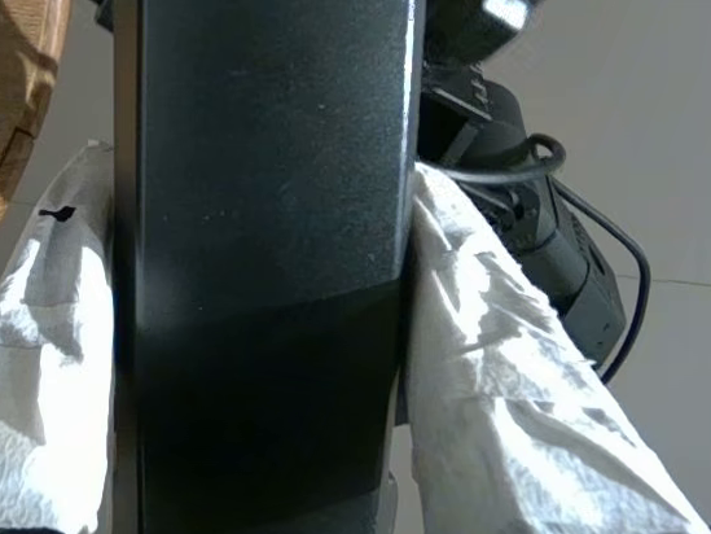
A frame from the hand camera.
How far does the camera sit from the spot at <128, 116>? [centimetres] 11.1 centimetres
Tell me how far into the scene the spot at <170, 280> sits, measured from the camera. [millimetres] 114 millimetres
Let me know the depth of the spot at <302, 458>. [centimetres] 12.6 centimetres
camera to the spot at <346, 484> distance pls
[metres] 0.128 metres
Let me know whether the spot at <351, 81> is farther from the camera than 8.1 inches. no
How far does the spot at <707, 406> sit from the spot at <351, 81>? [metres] 0.869 metres
